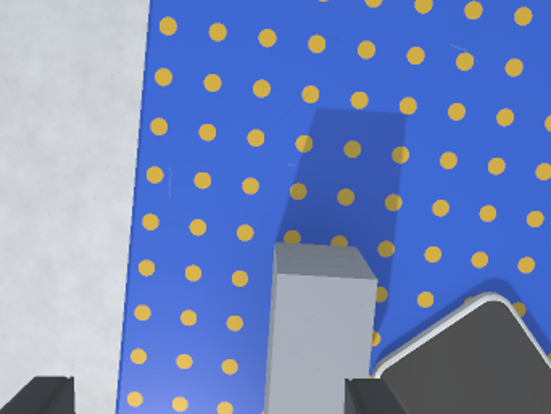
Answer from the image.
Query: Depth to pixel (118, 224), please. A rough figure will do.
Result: Roughly 1256 millimetres from the viewpoint.
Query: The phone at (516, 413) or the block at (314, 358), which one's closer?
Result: The block is nearer.
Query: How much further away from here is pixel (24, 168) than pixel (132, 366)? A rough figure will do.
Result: Pixel (24, 168) sits 925 millimetres further back.
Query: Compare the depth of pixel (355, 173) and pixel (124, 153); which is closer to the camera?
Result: Pixel (355, 173).
